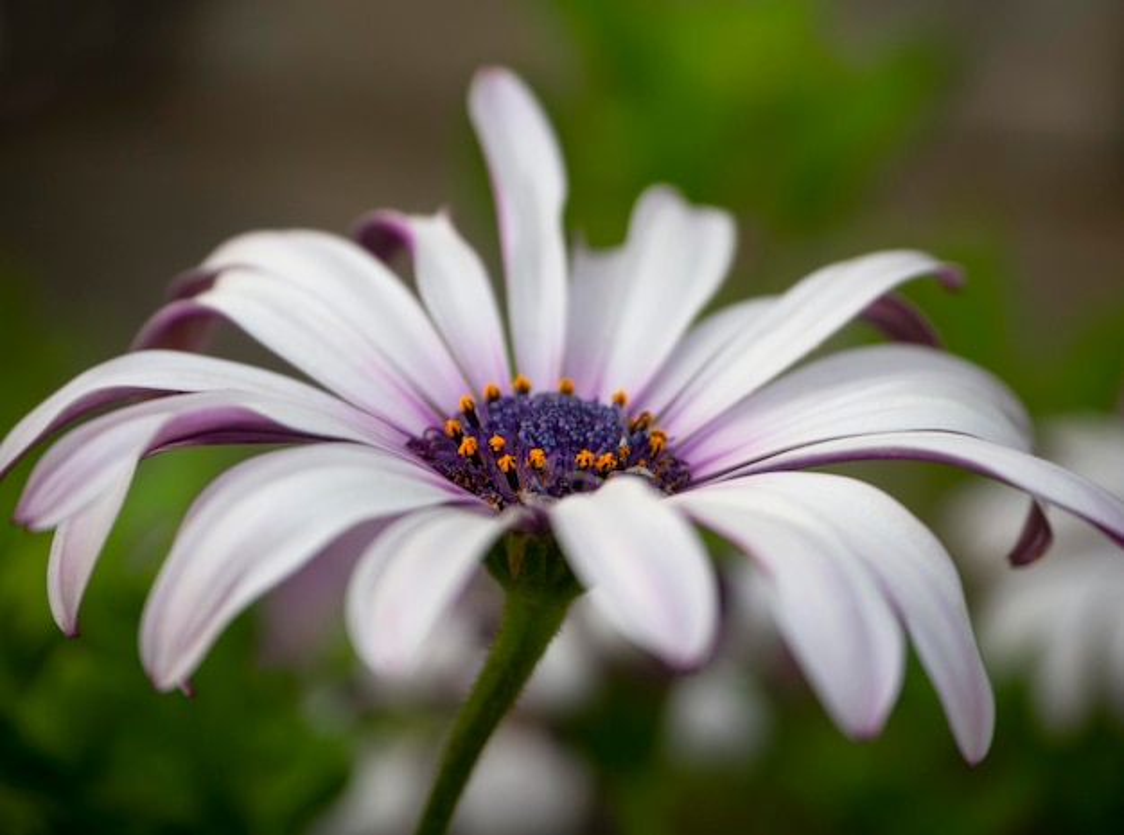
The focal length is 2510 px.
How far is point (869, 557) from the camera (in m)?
0.122
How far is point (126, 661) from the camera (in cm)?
16.1
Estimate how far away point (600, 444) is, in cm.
15.5
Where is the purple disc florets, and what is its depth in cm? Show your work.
Pixel: (546, 446)
Endpoints: (410, 442), (665, 446)
Apparent size = sqrt((665 - 410)**2 + (446 - 442)**2) = 255 px
Actual size ~ 1.6 cm
Distance from the camera = focal length * actual size / apparent size = 2510 * 1.6 / 255 = 15.7 cm
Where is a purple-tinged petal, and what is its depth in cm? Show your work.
Pixel: (164, 431)
Endpoints: (27, 482), (343, 406)
Apparent size = sqrt((343 - 27)**2 + (482 - 406)**2) = 325 px
Actual size ~ 1.6 cm
Distance from the camera = focal length * actual size / apparent size = 2510 * 1.6 / 325 = 12.4 cm
